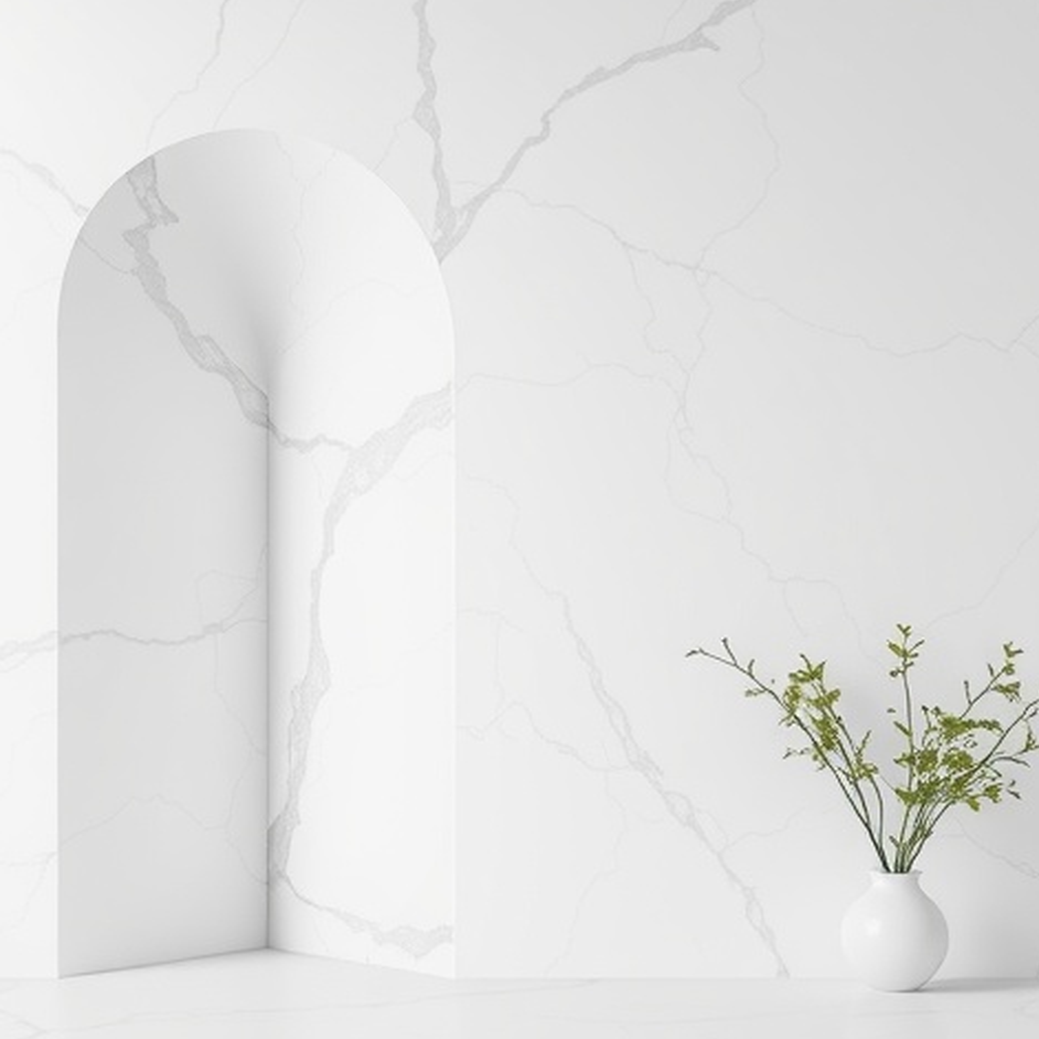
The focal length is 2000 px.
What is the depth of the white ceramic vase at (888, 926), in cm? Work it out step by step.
Opposite edges: (895, 874), (895, 993)
Actual span: about 14.7 cm
Span in pixels = 993 - 874 = 119 px
Distance from the camera = focal length * actual span / span in pixels = 2000 * 14.7 / 119 = 247.1 cm
